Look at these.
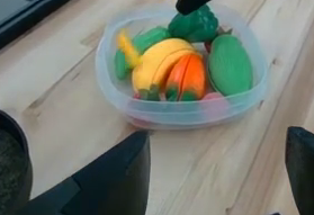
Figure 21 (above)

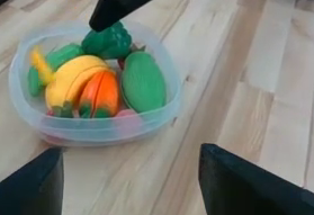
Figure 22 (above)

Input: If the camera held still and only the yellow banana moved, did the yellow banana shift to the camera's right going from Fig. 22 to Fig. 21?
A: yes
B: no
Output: A: yes
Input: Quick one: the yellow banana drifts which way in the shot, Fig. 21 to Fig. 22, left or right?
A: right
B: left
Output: B: left
